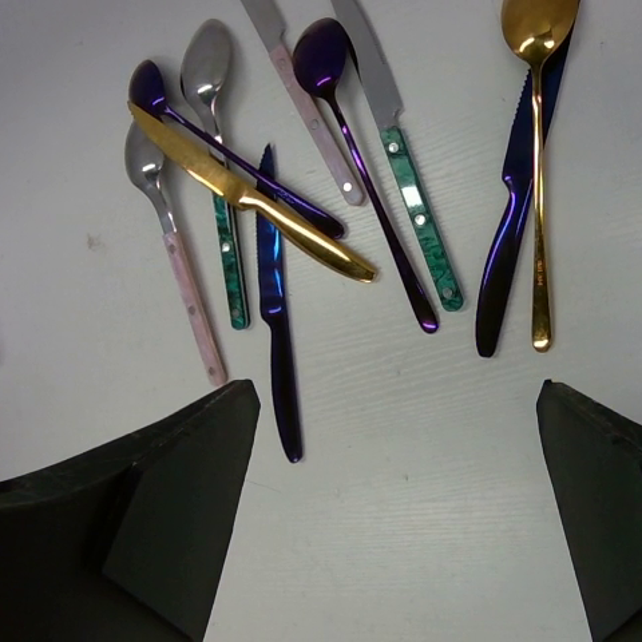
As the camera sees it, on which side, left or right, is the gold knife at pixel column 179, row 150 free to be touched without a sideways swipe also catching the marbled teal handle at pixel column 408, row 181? Left.
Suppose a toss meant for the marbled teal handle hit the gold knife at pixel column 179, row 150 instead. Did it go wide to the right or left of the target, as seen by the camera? Left.
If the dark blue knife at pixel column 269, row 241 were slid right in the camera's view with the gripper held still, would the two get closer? Yes.
